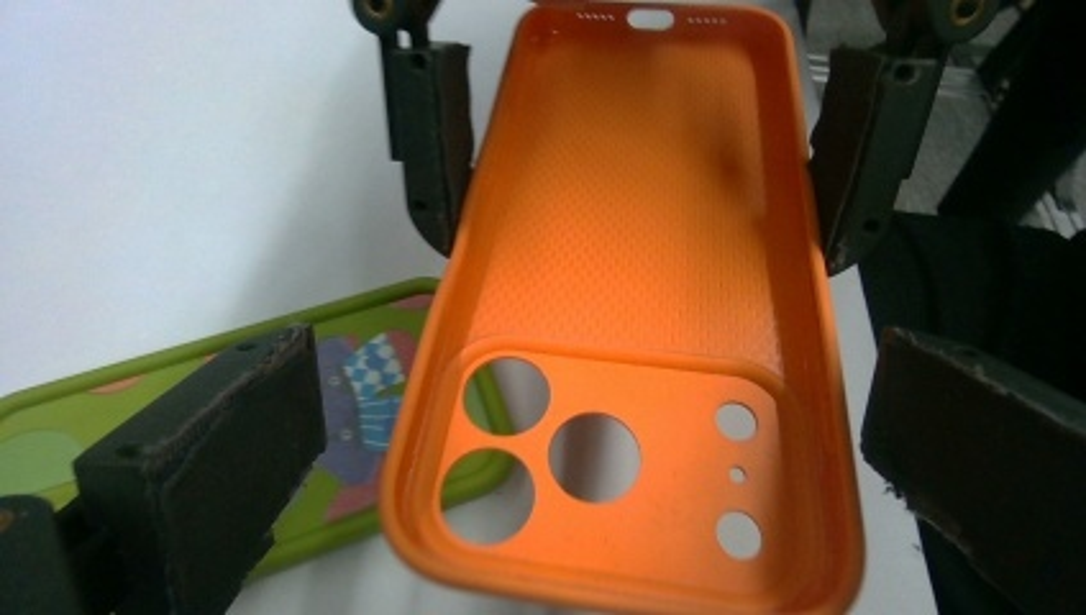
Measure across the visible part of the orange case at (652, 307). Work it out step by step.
True size ≈ 7.6 cm
Opposite edges: (434, 307), (828, 307)
Size in pixels = 828 − 434 = 394 px
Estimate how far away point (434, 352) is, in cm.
10.9
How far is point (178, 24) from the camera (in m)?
0.27
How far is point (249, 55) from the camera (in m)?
0.26
